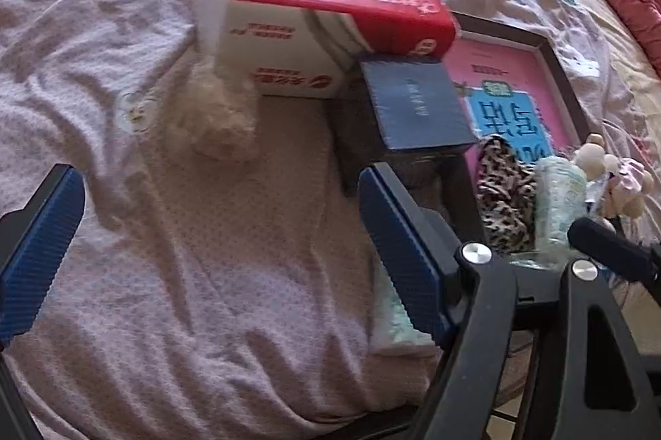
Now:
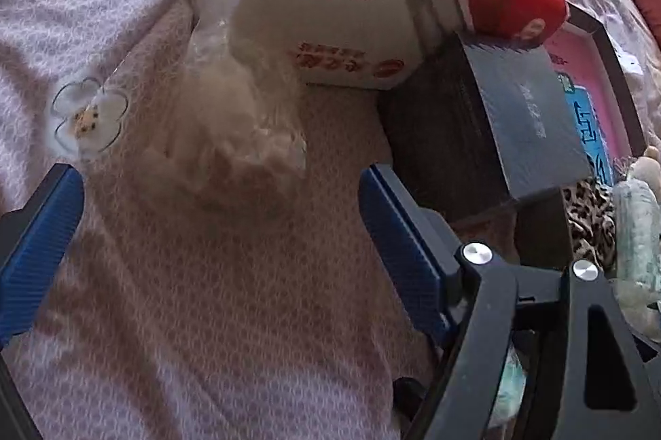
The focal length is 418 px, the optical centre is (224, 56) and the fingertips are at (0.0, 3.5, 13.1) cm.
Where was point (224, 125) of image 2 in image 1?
[208, 109]
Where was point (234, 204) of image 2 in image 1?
[218, 157]
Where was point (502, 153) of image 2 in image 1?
[383, 124]
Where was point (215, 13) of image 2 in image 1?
[206, 52]
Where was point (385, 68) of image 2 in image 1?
[319, 82]
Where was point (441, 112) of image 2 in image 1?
[354, 106]
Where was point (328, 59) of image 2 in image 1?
[277, 77]
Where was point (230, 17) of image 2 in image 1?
[213, 54]
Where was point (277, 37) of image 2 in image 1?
[242, 64]
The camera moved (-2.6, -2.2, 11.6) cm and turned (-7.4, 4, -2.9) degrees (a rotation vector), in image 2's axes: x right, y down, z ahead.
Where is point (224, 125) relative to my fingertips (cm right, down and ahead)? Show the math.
Match in image 1: (208, 109)
Lens distortion: small
Corrected for the turn = (208, 109) rotated by (7.4, -4, 2.9) degrees = (178, 53)
Disparity in y = 53 - 125 = -72 px
Pixels from centre = 53 - 56 = -3 px
Depth = (focal length · move down - pixels from centre · move ahead) / disparity = (418 · (-2.2) - (-3) · 11.6) / (-72) = (-919.6 - (-34.8)) / (-72) = -884.8 / (-72) = 12.3 cm
Right of the camera = (x - centre x) · depth / focal length = (224 - 224) · 12.3 / 418 = 0.0 cm
Down from the camera = (y - centre y) · depth / focal length = (125 - 56) · 12.3 / 418 = 2.0 cm
From the fingertips = (right, down, depth) - fingertips = (0.0, 2.0, 12.3) - (0.0, 3.5, 13.1) = (0.0, -1.5, -0.8) cm
Between the fingers? maybe
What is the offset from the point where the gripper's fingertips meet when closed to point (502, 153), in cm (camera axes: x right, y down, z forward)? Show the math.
Match in image 1: (383, 124)
Lens distortion: too large to triangulate
Estimated depth ≈ 12.8 cm
Right of the camera ≈ 10.4 cm
Down from the camera ≈ 3.6 cm
From the fingertips = (right, down, depth) - fingertips = (10.4, 3.6, 12.8) - (0.0, 3.5, 13.1) = (10.4, 0.1, -0.3) cm
Between the fingers? no
